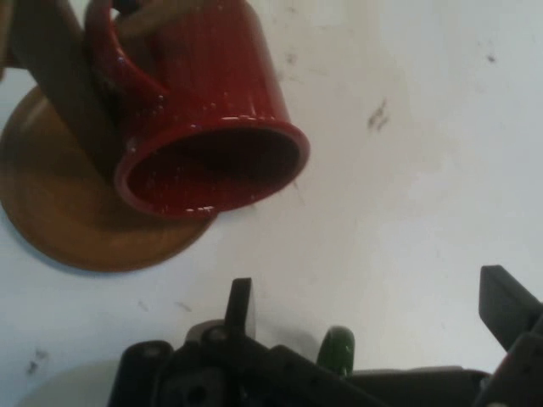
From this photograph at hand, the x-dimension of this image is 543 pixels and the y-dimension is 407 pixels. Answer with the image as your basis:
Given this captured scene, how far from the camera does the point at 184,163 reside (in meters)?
0.317

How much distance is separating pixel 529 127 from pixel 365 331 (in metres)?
0.201

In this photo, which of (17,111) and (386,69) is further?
(386,69)

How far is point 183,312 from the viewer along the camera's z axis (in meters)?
0.324

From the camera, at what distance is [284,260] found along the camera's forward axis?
13.40 inches

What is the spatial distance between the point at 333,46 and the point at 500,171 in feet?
0.508

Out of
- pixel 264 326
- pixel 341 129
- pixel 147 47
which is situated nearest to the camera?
pixel 147 47

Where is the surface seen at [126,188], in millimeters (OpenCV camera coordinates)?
(-72, -7, 256)

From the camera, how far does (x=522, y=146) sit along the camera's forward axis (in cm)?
38.3

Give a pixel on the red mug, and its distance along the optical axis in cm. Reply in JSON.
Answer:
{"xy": [199, 127], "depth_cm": 22.7}

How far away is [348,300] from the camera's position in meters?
0.336

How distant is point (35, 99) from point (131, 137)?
0.471 ft

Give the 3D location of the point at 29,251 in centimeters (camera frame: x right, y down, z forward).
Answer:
(-15.3, 3.1, 32.7)

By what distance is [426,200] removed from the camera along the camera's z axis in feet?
1.192

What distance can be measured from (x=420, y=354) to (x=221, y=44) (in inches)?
8.90

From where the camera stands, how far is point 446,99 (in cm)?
39.0

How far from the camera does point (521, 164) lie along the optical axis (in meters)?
0.378

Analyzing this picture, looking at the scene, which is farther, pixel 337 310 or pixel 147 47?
pixel 337 310
